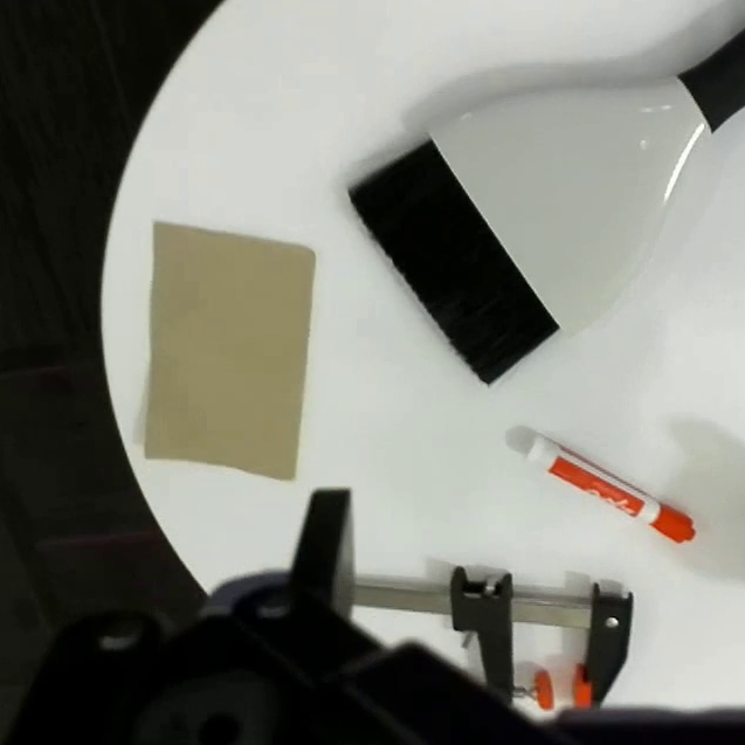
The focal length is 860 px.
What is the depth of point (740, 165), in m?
0.476
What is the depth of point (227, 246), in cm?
51.9
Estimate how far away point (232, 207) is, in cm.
51.1
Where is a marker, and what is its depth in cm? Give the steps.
Location: (539, 448)
Edge pixels: (508, 434), (694, 536)
Size in pixels = sqrt((694 - 508)^2 + (536 - 434)^2) = 212 px
Physical size: about 13.8 cm
Distance from the camera = focal length * physical size / size in pixels = 860 * 13.8 / 212 = 56.0 cm
